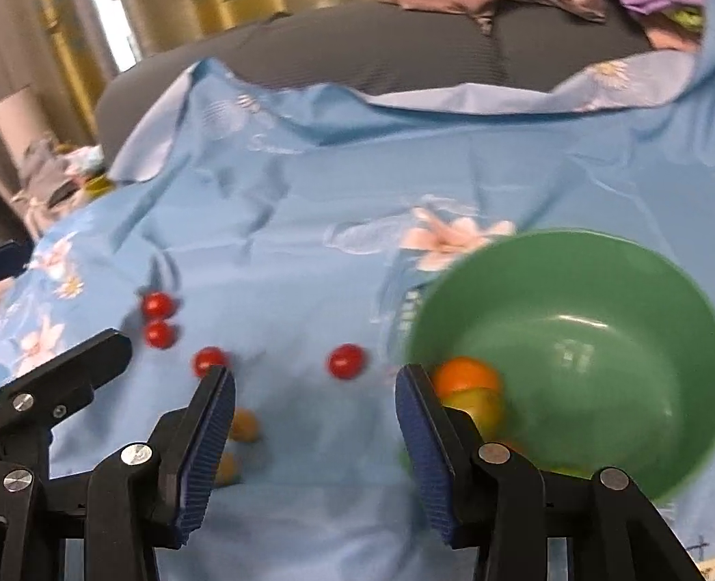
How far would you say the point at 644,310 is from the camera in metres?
0.252

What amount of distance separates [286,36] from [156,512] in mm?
713

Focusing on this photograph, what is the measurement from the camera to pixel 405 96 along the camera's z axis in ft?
1.902

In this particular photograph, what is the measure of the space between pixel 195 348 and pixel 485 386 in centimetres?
25.8

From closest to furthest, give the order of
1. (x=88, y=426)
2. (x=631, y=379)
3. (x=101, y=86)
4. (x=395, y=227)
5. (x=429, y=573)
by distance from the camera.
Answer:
1. (x=429, y=573)
2. (x=631, y=379)
3. (x=88, y=426)
4. (x=395, y=227)
5. (x=101, y=86)

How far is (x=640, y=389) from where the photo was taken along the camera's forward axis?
0.244 metres

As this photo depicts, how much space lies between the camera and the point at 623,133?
1.443 ft

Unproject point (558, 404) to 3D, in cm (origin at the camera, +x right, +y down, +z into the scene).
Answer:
(14.0, 7.9, 26.0)

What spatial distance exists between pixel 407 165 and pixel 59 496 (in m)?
0.535

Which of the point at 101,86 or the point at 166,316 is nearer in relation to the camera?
the point at 166,316

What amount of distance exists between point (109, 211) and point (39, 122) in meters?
0.739

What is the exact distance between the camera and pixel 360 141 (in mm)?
619

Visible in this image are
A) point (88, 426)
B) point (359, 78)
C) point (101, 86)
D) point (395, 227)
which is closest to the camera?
point (88, 426)

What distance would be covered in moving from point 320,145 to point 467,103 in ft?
0.783

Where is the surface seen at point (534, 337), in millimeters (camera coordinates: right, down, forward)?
(133, 36, 296)

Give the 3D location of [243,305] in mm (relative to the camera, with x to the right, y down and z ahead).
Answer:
(-111, 15, 401)

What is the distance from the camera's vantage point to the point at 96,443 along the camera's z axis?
0.290 meters

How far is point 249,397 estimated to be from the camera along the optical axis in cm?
32.0

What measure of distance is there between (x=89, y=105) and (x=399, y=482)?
135.7 cm

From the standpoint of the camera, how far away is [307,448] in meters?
0.278

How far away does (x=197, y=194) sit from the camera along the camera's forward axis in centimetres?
57.6

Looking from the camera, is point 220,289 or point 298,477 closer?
point 298,477

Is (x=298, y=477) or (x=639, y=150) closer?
(x=298, y=477)
